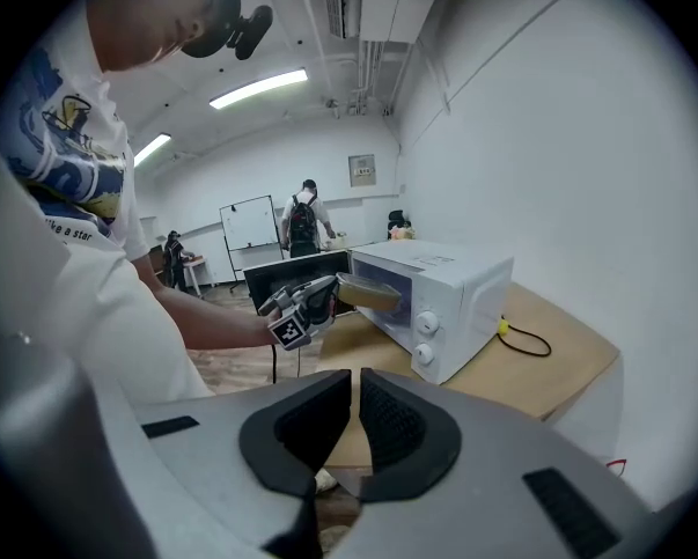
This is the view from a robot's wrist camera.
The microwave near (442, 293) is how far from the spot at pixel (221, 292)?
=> roughly 161.0 inches
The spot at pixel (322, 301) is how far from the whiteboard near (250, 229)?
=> roughly 130.9 inches
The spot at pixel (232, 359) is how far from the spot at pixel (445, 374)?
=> roughly 72.6 inches
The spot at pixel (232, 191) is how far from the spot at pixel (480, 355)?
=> roughly 161.6 inches
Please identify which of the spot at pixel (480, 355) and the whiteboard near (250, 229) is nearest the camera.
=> the spot at pixel (480, 355)
